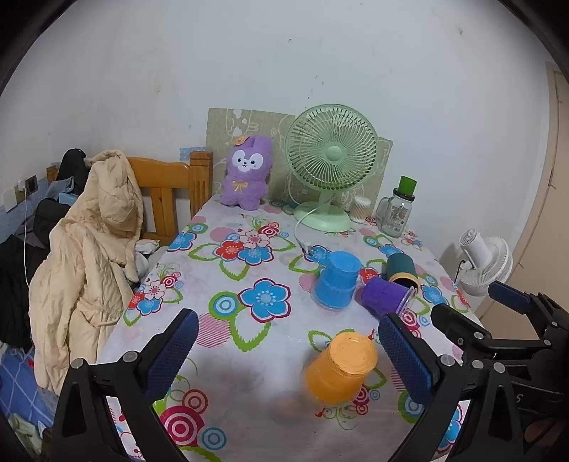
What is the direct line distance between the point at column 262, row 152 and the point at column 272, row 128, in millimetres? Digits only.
97
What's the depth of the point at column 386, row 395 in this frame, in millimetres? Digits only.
220
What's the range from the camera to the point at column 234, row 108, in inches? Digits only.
22.0
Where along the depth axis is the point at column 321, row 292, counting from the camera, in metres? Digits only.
0.346
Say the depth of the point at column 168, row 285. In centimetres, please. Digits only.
33.0
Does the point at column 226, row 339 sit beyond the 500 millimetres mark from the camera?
No
